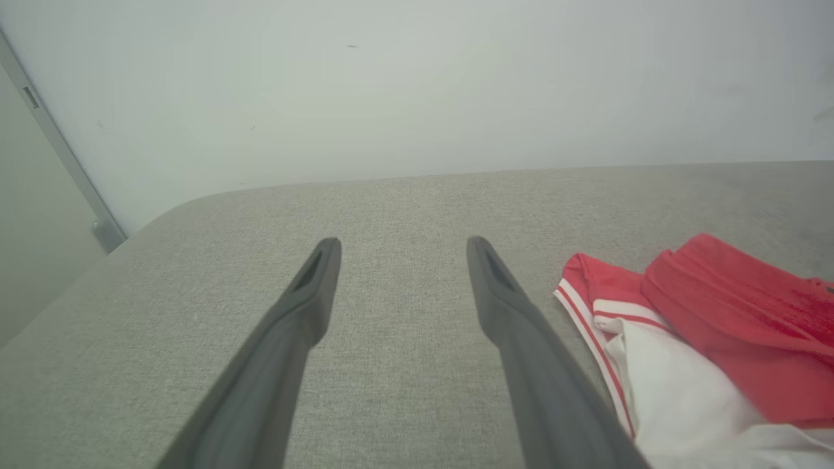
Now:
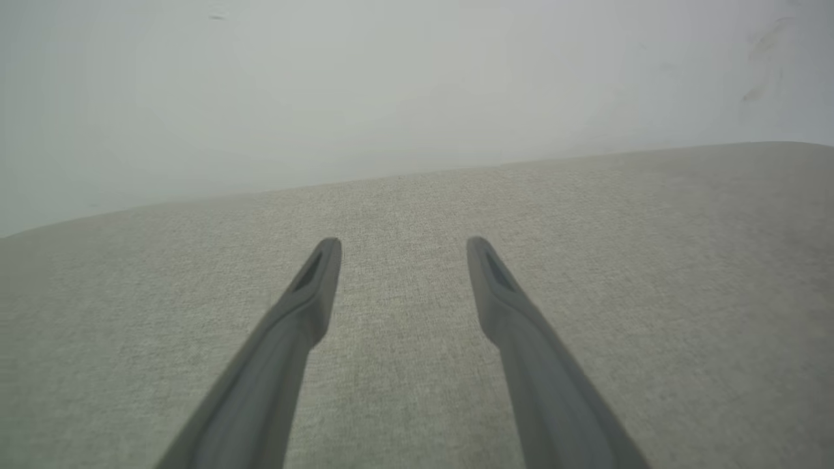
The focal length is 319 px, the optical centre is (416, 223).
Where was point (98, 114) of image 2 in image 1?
[259, 113]
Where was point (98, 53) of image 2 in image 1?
[266, 69]
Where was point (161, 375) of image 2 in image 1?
[360, 272]
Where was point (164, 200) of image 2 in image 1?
[294, 181]
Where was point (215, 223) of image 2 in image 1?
[360, 195]
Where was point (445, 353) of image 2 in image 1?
[530, 275]
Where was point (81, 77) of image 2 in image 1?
[251, 86]
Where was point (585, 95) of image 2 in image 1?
[651, 110]
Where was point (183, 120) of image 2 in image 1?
[318, 121]
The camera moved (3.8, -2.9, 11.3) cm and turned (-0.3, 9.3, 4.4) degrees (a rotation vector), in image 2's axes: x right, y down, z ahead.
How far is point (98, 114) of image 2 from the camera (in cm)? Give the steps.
In image 1: (259, 113)
Lens distortion: too large to triangulate
Depth by eye ≈ 40.7 cm
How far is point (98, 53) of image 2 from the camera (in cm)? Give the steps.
In image 1: (266, 69)
Lens distortion: too large to triangulate
Depth by eye ≈ 37.0 cm
